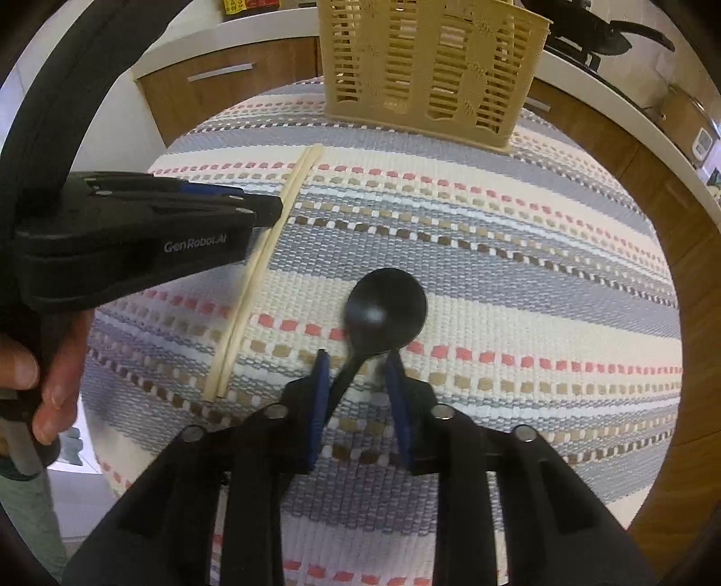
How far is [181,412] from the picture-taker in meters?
0.116

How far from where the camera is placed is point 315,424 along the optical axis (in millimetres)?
79

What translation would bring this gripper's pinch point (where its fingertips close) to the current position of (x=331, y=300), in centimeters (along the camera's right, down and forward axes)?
(-1.6, -3.3, 1.8)

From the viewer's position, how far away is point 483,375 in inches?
5.03

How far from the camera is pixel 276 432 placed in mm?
72

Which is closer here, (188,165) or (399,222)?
(399,222)

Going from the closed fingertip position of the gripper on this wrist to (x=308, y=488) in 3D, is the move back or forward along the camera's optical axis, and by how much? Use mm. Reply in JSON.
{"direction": "back", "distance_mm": 26}

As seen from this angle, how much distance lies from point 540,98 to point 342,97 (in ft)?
1.060

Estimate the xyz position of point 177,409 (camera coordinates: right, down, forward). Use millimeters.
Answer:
(-99, 62, 117)

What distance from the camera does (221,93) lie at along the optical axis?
1.199 ft

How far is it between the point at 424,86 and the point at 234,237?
20.3 cm

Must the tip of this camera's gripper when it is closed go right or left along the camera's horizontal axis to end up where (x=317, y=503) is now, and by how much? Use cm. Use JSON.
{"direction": "left", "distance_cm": 2.0}

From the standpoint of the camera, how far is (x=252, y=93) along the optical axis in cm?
37.0

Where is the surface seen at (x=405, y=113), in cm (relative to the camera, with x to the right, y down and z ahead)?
(4.1, -16.0, 20.8)

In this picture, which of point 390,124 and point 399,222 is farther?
point 390,124

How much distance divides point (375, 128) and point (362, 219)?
119 mm

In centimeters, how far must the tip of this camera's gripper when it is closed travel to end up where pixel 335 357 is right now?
1.4

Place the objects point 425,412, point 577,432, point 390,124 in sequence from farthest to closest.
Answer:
point 390,124, point 577,432, point 425,412

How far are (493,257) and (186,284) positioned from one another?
0.196 meters

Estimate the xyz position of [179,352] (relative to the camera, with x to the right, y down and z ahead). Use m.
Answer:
(-0.103, 0.034, 0.131)

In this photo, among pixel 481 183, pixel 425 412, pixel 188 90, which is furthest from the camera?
pixel 188 90

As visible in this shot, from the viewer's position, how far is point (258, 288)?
0.150 meters

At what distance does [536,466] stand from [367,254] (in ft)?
0.443

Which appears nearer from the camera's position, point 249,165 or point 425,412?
point 425,412

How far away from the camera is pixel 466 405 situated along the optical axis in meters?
0.121

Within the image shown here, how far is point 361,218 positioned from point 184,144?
0.240 meters

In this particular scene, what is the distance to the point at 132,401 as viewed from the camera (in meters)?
0.115
